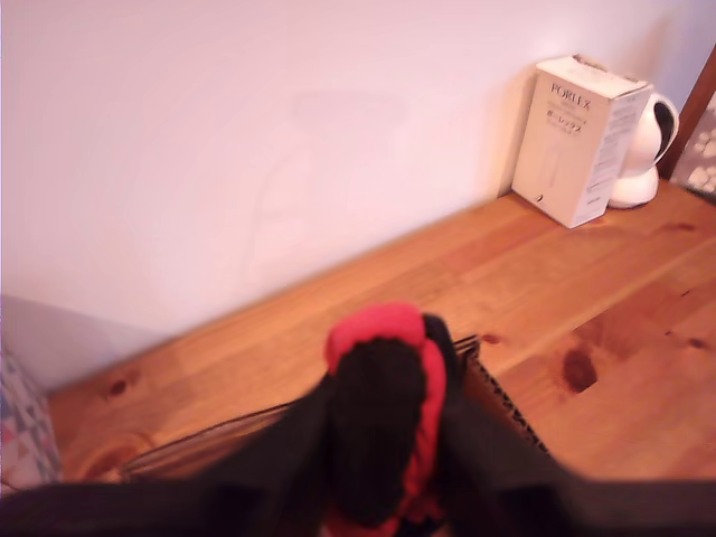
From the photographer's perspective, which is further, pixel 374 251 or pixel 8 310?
pixel 374 251

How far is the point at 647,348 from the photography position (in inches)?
17.09

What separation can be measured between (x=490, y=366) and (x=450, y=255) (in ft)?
0.466

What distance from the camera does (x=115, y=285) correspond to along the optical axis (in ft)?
1.322

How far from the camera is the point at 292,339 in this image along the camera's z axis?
454 millimetres

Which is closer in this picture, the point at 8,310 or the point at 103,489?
the point at 103,489

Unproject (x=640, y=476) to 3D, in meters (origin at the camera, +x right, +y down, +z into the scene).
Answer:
(0.195, 0.142, 0.355)

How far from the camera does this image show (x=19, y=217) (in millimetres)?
334

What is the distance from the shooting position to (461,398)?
0.109 metres

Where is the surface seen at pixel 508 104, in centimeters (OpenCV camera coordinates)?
(15.1, -17.3, 52.0)

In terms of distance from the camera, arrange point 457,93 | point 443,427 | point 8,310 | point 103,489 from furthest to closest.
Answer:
point 457,93
point 8,310
point 443,427
point 103,489

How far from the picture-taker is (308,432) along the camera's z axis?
97 millimetres

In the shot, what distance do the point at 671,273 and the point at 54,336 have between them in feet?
1.830

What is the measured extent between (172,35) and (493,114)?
1.056ft

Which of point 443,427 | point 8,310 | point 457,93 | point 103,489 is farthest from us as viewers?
point 457,93

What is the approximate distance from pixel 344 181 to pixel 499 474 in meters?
0.400

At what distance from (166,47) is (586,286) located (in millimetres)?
410

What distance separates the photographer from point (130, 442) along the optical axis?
0.387m

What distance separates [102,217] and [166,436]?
0.171 meters

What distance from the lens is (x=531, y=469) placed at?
0.261 ft

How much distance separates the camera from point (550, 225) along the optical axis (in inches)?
22.02

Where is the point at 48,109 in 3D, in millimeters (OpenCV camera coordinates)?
(-189, -99, 307)

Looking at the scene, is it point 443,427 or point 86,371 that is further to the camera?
point 86,371
